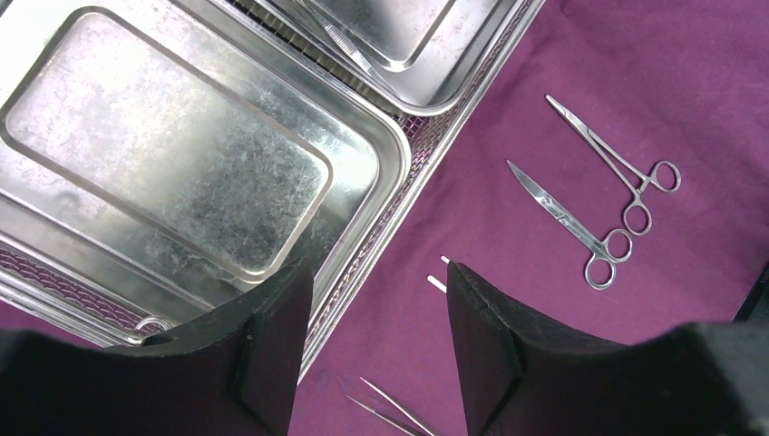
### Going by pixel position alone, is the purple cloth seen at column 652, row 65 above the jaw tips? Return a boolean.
True

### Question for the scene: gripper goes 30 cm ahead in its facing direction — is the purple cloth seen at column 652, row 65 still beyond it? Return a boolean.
False

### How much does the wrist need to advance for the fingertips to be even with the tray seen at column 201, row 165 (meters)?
0.099 m

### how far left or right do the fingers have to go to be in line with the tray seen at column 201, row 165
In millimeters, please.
Left by 110 mm

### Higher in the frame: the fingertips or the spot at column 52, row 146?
The spot at column 52, row 146

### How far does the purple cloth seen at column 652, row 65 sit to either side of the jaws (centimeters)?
Right by 22.0 cm

